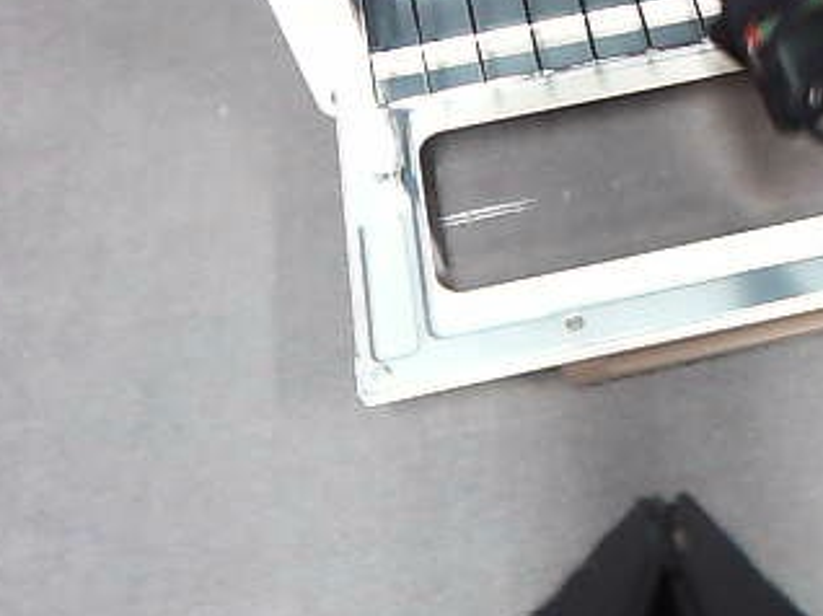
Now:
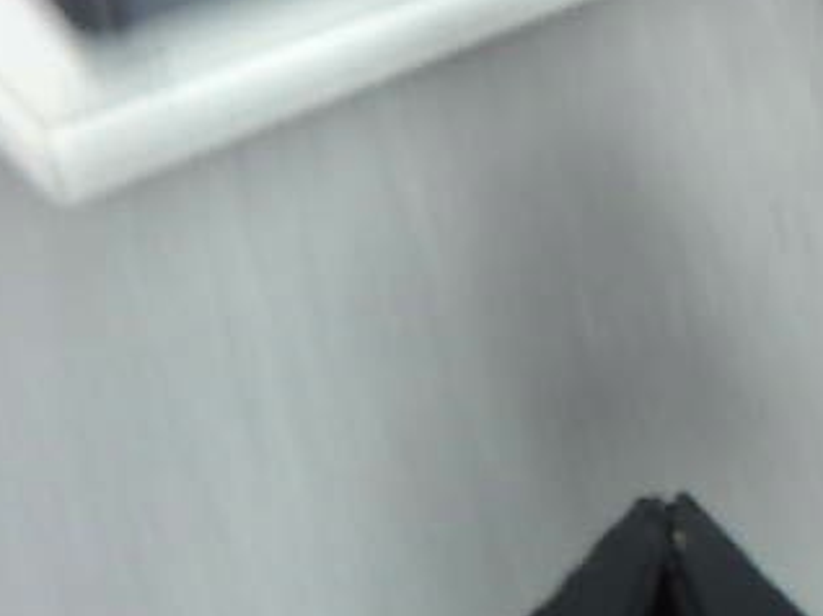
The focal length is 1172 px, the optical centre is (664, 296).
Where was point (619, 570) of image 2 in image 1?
on the gripper
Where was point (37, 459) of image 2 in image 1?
[264, 352]
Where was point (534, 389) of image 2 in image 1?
[709, 367]
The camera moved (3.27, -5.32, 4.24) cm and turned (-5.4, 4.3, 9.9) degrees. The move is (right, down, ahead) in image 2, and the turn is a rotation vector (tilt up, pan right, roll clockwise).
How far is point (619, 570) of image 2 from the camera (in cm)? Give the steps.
Same point in image 1: it moves with the camera, so can't triangulate
Depth: about 11.0 cm
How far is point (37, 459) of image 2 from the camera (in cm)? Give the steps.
Same point in image 1: (264, 352)
Lens distortion: small
Corrected for the turn = (264, 352) rotated by (5.4, -4.3, -9.9) degrees = (171, 319)
Disparity in y = 319 - 459 = -140 px
Pixels from centre = 319 - 296 = 23 px
Depth = (focal length * move down - pixels from centre * move ahead) / disparity = (1172 * (-5.32) - 23 * 4.24) / (-140) = (-6235.04 - 97.52) / (-140) = -6332.56 / (-140) = 45.2 cm
